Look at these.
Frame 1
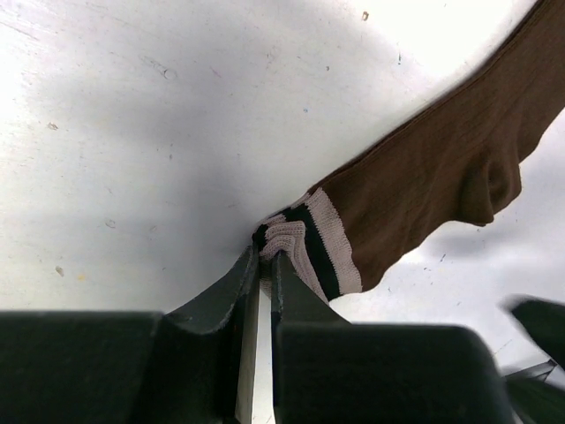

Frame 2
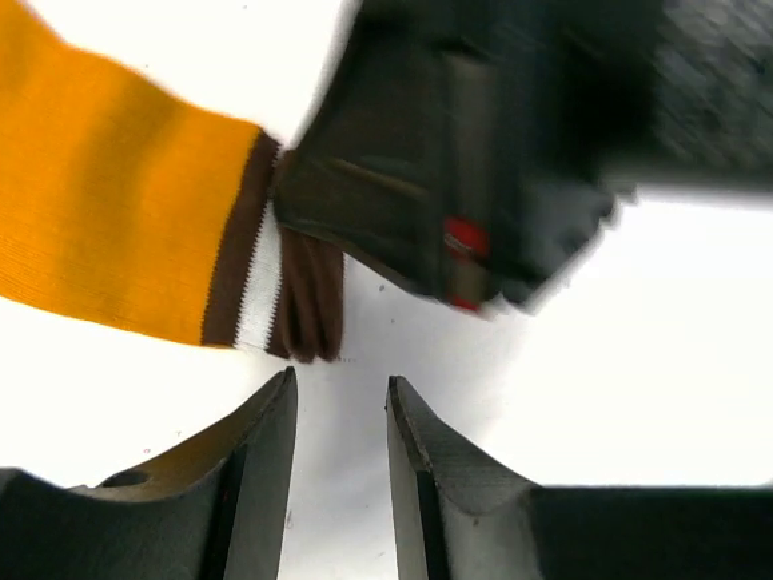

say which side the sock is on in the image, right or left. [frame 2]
left
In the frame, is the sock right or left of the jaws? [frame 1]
right
